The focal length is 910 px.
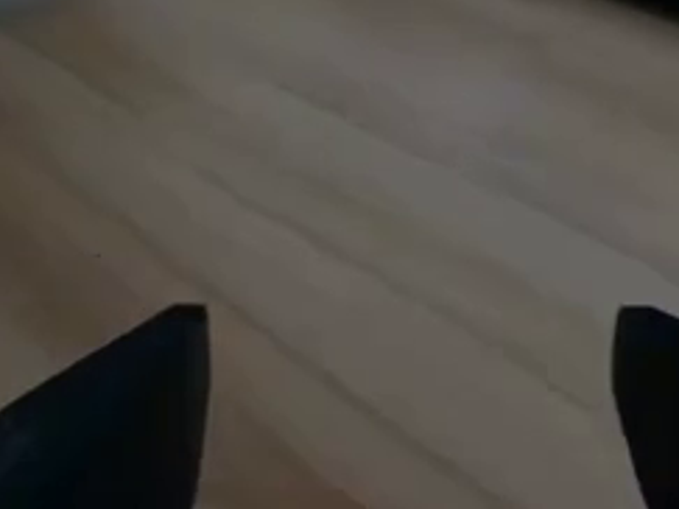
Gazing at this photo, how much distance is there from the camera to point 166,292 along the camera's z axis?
0.299m

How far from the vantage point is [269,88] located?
375 millimetres

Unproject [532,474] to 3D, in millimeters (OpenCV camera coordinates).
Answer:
(50, 56, 240)

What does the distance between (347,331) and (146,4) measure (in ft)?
0.770

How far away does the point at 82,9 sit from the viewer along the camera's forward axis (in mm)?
441

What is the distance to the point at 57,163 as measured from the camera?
35.4cm

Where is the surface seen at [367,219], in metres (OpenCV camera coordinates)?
(0.010, -0.013, 0.314)

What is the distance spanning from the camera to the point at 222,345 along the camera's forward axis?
0.281m

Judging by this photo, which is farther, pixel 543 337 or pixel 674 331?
pixel 543 337

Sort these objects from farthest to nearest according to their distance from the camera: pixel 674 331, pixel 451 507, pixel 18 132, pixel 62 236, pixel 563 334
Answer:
pixel 18 132, pixel 62 236, pixel 563 334, pixel 451 507, pixel 674 331

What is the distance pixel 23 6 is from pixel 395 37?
19.1cm

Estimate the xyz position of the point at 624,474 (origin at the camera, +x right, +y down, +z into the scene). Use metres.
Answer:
(0.073, 0.056, 0.238)

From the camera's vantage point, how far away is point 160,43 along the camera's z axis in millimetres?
409

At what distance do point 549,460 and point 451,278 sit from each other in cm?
7.0

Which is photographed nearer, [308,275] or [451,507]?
[451,507]

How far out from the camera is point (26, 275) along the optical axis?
0.311 meters

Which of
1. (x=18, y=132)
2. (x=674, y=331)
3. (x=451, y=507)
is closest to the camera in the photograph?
(x=674, y=331)

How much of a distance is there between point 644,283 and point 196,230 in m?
0.149

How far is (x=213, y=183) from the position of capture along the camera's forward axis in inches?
13.22

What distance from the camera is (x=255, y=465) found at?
25.1 centimetres

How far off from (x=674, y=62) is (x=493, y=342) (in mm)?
160

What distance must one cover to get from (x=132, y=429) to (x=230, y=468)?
179mm

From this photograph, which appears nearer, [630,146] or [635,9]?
[630,146]
